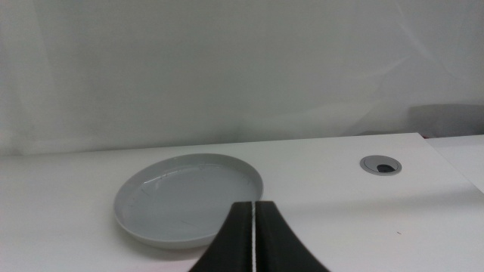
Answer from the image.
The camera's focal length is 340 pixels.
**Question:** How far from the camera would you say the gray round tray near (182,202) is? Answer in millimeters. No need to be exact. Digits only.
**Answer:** 436

